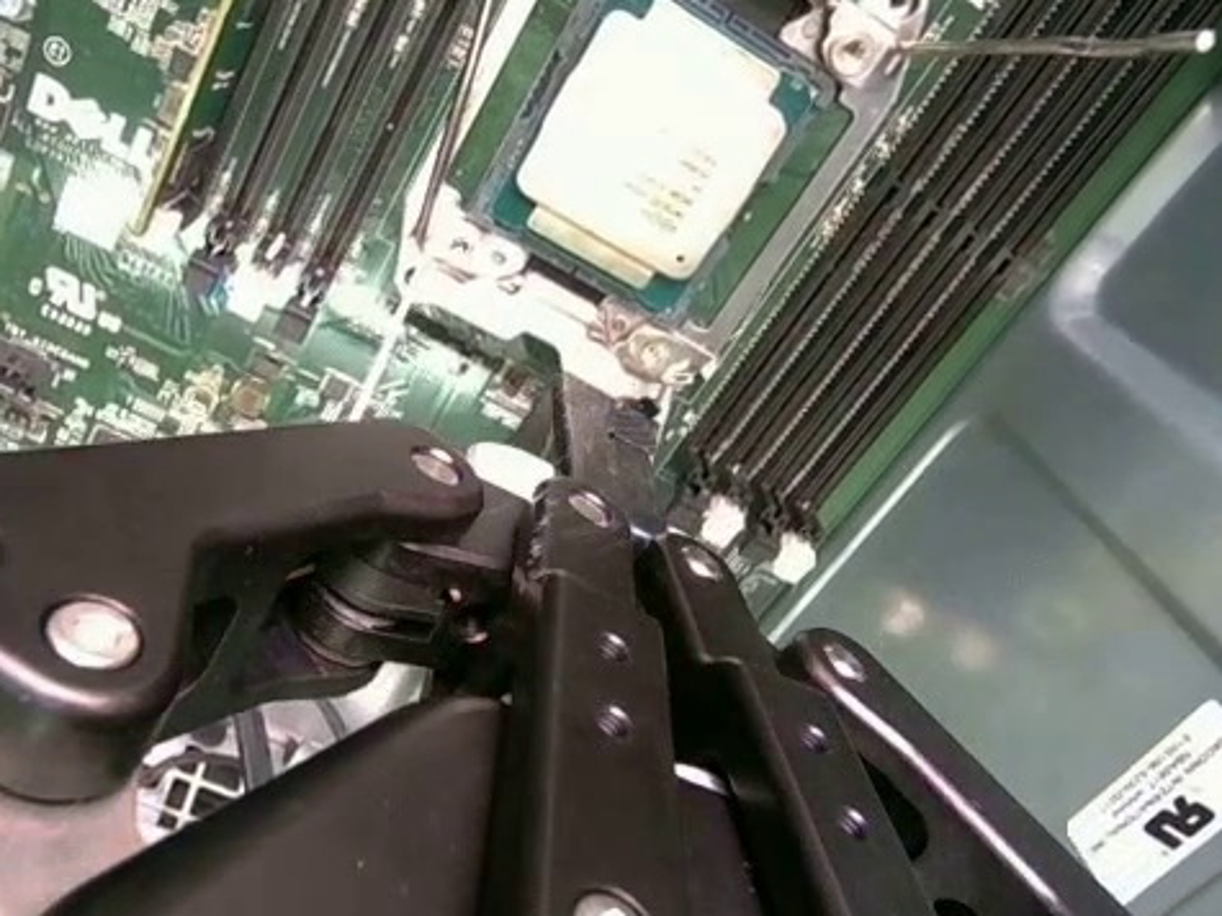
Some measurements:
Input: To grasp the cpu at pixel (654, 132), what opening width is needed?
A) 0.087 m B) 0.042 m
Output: B)
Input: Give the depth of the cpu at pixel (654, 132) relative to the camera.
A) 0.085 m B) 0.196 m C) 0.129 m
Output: B)
